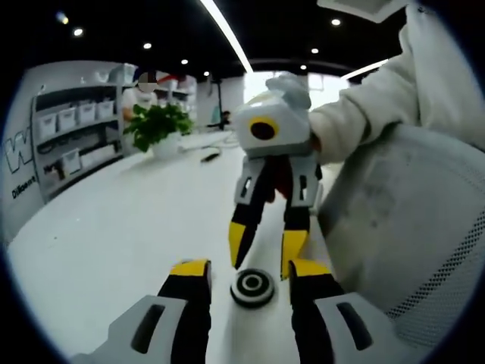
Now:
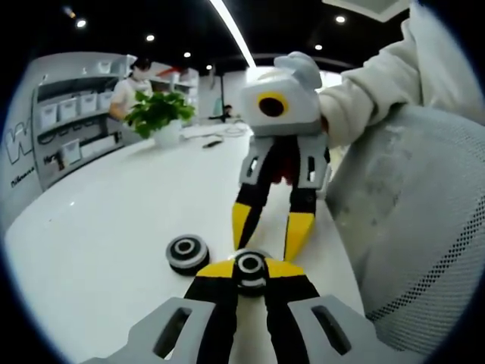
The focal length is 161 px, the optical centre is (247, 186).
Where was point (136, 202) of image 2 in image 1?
[139, 220]
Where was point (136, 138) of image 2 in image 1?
[135, 150]
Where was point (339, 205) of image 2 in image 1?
[334, 218]
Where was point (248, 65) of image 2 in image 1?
[245, 71]
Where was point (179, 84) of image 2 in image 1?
[177, 91]
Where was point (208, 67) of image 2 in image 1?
[206, 73]
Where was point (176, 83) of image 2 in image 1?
[174, 90]
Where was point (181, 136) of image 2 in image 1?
[180, 148]
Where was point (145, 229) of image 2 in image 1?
[148, 248]
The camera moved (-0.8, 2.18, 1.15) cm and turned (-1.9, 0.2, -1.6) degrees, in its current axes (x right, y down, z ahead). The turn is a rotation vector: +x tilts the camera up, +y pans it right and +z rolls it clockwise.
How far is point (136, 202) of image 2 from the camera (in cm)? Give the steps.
Same point in image 1: (139, 220)
Lens distortion: too large to triangulate
Depth ≈ 24.8 cm
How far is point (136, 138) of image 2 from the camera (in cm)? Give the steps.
Same point in image 1: (135, 150)
Lens distortion: too large to triangulate
Depth ≈ 171.4 cm
